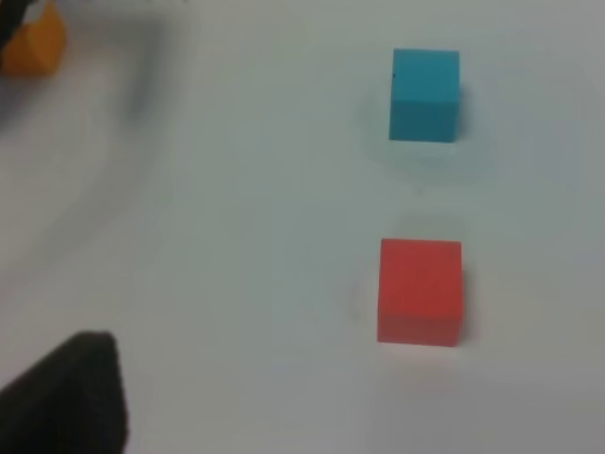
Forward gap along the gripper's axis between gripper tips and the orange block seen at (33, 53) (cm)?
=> Approximately 35.8 centimeters
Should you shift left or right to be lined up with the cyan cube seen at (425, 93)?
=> Right
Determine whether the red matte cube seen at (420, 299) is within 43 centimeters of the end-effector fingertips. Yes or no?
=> Yes
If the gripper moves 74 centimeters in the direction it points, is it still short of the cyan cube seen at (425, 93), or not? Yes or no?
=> No
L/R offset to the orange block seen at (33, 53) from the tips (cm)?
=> 19.0 centimeters left
